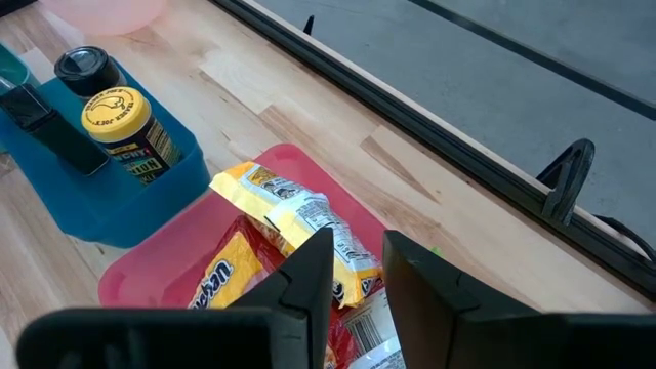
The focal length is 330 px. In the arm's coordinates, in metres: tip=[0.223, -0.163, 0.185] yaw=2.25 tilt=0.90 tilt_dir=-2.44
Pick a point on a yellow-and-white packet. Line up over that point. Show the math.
Yellow-and-white packet: at (297, 221)
Spot straight below the gripper: (352, 300)
Gap right in the picture ≈ -0.031 m
Gap up in the picture ≈ 0.043 m
Picture right, in the arm's axes = (cos(yaw), sin(yaw)) = (cos(2.25), sin(2.25)) = (-0.628, 0.778)
Picture up, in the arm's axes = (-sin(yaw), cos(yaw)) = (-0.778, -0.628)
Move = gap right · picture right + gap up · picture up = -0.031 · (-0.628, 0.778) + 0.043 · (-0.778, -0.628) = (-0.014, -0.051) m
Target = tip + move = (0.223, -0.163) + (-0.014, -0.051) = (0.209, -0.214) m
Distance to move = √((-0.014)² + (-0.051)²) = 0.053 m
Lined up before the move (within 0.02 m)? 0.053 ≥ 0.02, so no
